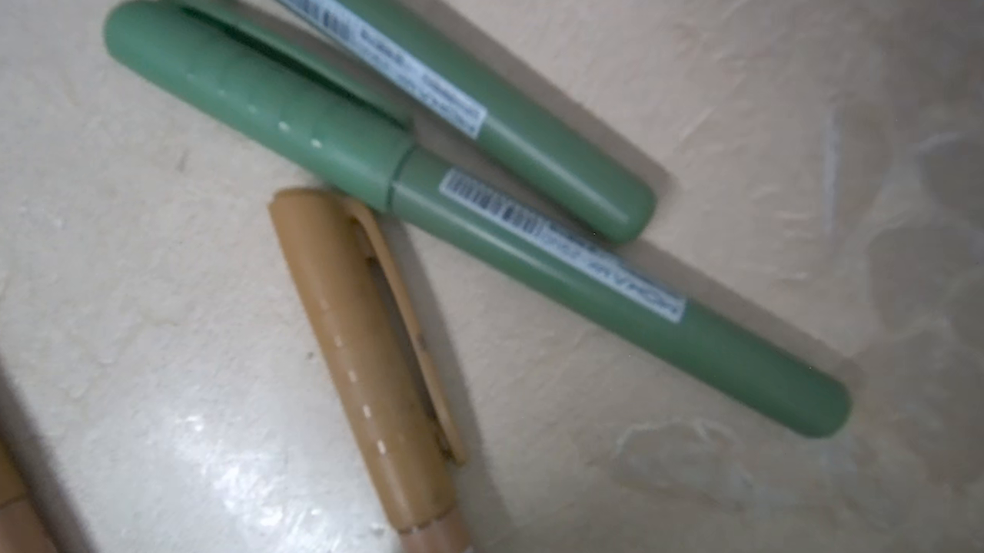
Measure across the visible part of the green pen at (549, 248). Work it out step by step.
Physical span ≈ 13.6 cm
Edges: (122, 4), (845, 417)
Span in the image = √((845 - 122)² + (417 - 4)²) = 833 px
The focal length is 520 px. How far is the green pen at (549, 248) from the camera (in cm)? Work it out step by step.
Distance = focal length × physical span / span in the image = 520 × 13.6 / 833 = 8.5 cm
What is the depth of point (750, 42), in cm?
8.8
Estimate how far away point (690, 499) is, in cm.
9.4
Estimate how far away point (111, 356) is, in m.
0.11
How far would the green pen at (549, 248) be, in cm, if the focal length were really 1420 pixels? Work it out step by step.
Distance = focal length × physical span / span in the image = 1420 × 13.6 / 833 = 23.2 cm
